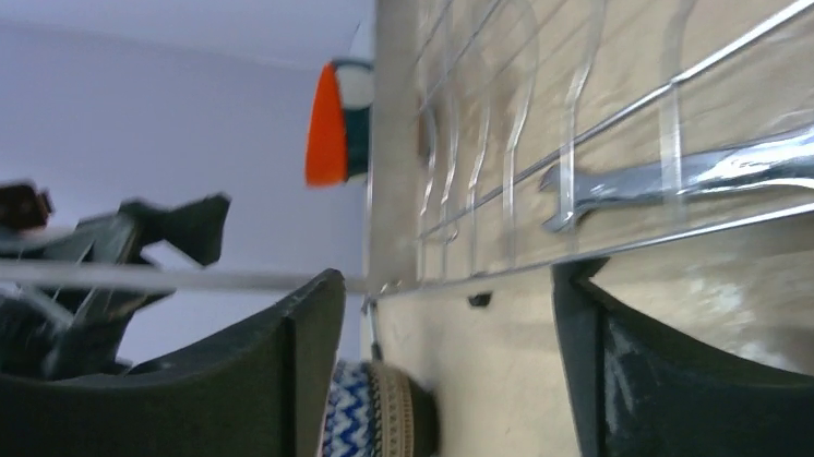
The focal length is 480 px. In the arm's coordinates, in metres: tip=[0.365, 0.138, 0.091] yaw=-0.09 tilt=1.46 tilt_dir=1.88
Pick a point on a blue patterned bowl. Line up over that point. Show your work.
Blue patterned bowl: at (381, 411)
Going straight down, the gripper lands at: (649, 285)
Gap right in the image ≈ -0.238 m
Gap up in the image ≈ -0.067 m
Image right, in the arm's axes = (cos(yaw), sin(yaw)) = (cos(-0.09), sin(-0.09)) = (0.996, -0.090)
Image up, in the arm's axes = (-sin(yaw), cos(yaw)) = (0.090, 0.996)
Move = gap right * image right + gap up * image up = -0.238 * (0.996, -0.090) + (-0.067) * (0.090, 0.996) = (-0.243, -0.045) m
Target = tip + move = (0.365, 0.138) + (-0.243, -0.045) = (0.122, 0.093) m
Length of the move = sqrt((-0.243)^2 + (-0.045)^2) = 0.247 m
Already lined up (within 0.02 m)? 0.247 >= 0.02, so no
